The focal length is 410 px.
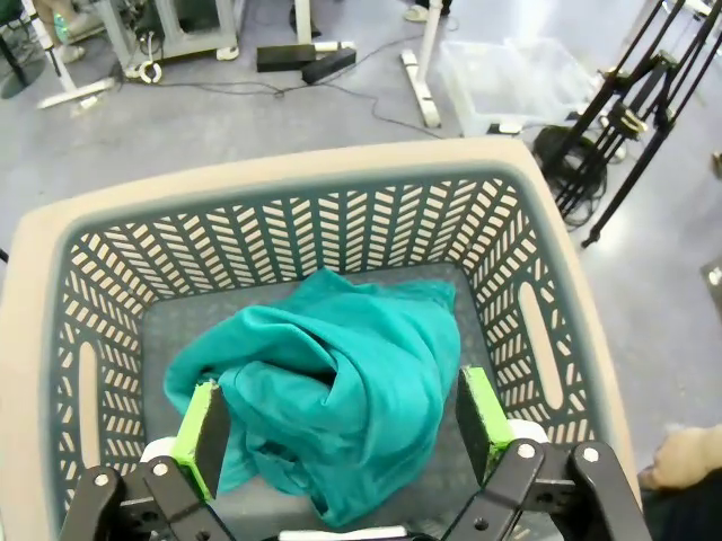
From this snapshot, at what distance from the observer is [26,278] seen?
33.0cm

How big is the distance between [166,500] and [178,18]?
6.934ft

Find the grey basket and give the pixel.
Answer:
[282,169]

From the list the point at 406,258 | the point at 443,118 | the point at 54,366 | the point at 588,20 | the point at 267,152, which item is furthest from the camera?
the point at 588,20

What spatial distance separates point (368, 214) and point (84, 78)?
7.847 ft

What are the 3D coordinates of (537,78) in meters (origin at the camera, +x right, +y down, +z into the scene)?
(0.863, -0.981, 1.710)

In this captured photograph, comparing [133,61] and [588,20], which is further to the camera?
[588,20]

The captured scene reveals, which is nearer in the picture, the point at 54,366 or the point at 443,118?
the point at 54,366

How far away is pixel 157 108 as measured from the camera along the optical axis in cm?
161.1

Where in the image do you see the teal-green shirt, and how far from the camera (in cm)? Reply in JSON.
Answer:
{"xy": [371, 337], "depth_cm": 20.6}

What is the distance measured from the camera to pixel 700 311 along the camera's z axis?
1343 millimetres

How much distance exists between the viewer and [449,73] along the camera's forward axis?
163.9 cm

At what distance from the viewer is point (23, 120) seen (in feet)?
5.306

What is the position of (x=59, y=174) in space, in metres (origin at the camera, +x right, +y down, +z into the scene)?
(-1.360, -0.478, 1.463)

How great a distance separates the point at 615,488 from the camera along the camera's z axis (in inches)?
2.84

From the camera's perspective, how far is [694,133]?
183.8 cm

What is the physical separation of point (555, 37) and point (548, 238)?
270.8 cm

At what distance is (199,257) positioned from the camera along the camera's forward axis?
0.915ft

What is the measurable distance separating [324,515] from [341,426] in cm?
12.2
